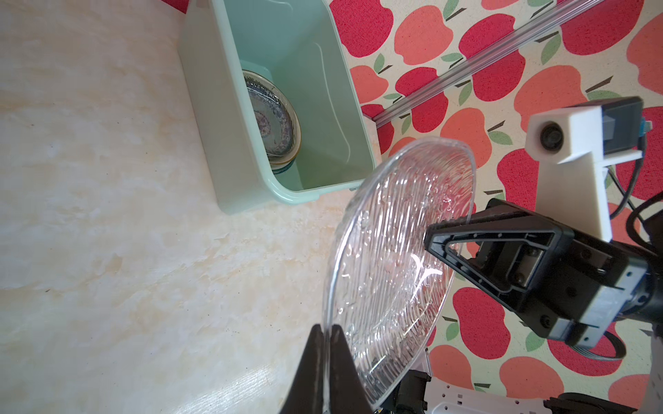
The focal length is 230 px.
**Distance of point column 436, row 347 from the lens? Round it.**
30 in.

**Depth reading at point column 480, row 272? Round it.**
7 in.

**closest to cam between point column 301, row 239 and point column 62, row 396?**
Point column 62, row 396.

**Point column 374, row 31 — depth? Round it.**
23 in.

